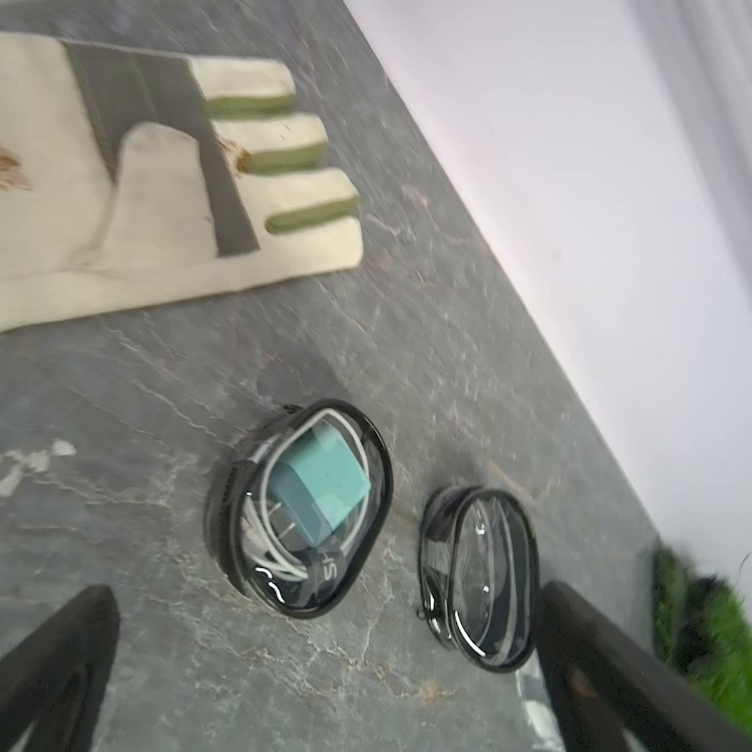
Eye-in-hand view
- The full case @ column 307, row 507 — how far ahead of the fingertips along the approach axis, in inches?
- 3.6 inches
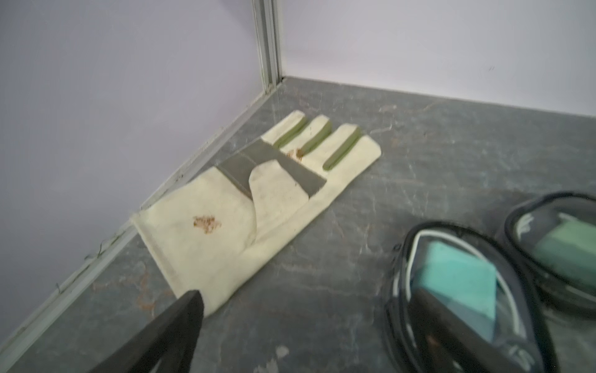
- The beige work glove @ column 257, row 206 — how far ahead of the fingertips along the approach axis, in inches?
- 4.4 inches
